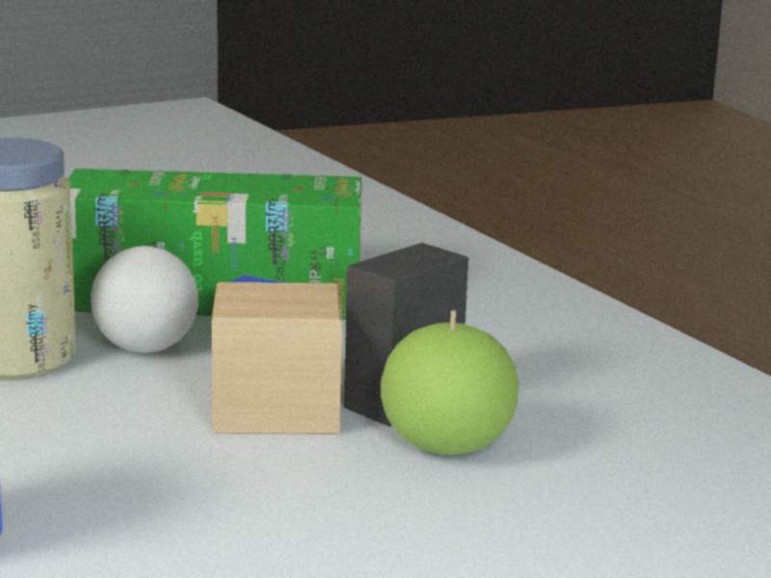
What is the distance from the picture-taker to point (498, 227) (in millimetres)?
3456

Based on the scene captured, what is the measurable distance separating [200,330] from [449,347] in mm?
241

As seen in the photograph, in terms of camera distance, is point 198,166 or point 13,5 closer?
point 198,166

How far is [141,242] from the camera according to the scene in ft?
3.48

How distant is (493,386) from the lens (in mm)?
862

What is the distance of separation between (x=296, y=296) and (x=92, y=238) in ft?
0.65

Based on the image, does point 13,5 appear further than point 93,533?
Yes

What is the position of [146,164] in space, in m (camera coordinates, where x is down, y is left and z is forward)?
(-0.105, 0.202, 1.415)

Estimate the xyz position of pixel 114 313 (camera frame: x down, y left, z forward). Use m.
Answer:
(0.014, 0.159, 0.984)

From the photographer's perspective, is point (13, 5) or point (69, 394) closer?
point (69, 394)

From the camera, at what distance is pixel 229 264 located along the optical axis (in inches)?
41.97

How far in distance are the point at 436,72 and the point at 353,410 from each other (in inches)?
133.63

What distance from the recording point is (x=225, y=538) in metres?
0.80

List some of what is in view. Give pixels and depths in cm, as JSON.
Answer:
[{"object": "block", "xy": [276, 358], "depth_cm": 89.5}, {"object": "box", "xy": [395, 312], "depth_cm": 90.2}]

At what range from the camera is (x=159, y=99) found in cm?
162.7

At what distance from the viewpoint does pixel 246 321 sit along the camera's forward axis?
2.910ft

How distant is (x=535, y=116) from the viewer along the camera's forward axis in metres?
4.38

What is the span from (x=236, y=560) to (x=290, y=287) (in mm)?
202
